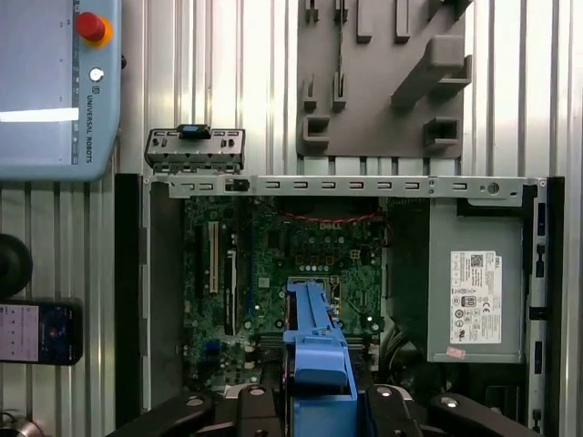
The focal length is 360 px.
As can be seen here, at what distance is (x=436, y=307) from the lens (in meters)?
0.299

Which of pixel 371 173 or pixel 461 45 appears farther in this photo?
pixel 371 173

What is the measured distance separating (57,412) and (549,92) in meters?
0.761

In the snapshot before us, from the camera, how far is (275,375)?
0.129 metres

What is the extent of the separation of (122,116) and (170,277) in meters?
0.231

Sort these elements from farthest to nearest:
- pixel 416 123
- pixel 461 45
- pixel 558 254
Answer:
pixel 416 123 → pixel 461 45 → pixel 558 254

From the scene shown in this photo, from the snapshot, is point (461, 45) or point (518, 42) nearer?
point (461, 45)

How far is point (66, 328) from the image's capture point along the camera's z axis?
1.495 feet

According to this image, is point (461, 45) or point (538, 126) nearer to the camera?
point (461, 45)

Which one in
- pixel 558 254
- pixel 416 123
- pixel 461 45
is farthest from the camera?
pixel 416 123

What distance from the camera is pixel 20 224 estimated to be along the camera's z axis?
0.469 meters

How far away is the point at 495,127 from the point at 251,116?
30.8 cm

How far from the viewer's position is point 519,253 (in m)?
0.296

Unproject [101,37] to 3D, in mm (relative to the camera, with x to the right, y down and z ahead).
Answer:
(-219, -213, 409)

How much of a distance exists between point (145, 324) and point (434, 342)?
0.790ft

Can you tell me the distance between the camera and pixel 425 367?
0.445m

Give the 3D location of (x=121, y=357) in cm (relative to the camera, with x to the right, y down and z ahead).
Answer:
(-13.9, 11.0, 29.2)

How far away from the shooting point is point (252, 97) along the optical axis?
0.457 meters

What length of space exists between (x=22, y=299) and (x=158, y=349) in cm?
27.6

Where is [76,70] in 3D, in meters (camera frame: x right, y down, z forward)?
(-0.255, -0.181, 0.423)

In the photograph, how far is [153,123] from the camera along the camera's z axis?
461 millimetres

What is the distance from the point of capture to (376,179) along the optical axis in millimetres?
284

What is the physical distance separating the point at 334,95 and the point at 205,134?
17.9cm
